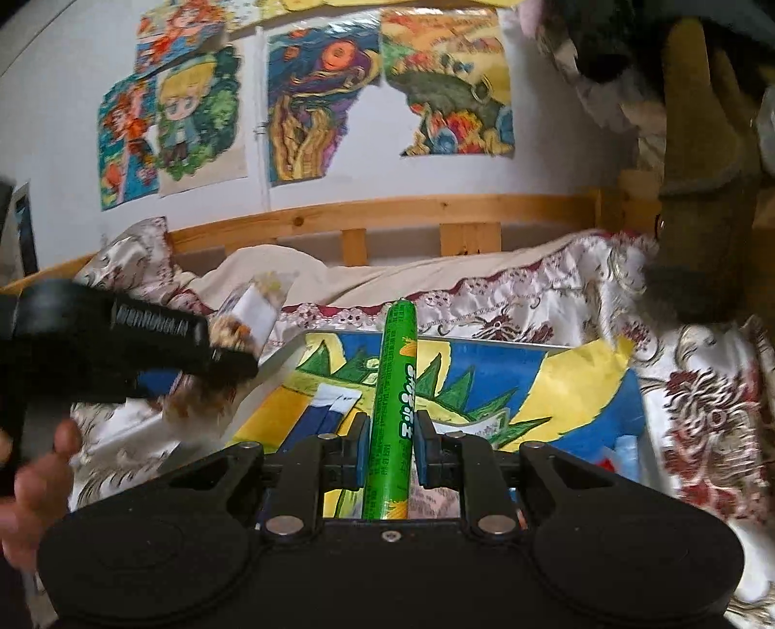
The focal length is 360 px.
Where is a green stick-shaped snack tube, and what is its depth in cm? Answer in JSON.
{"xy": [394, 411], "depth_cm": 13.8}
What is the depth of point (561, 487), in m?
0.066
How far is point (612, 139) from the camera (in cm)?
60.7
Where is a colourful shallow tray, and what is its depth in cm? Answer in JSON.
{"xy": [485, 358], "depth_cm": 36.2}
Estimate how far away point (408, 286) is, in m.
0.595
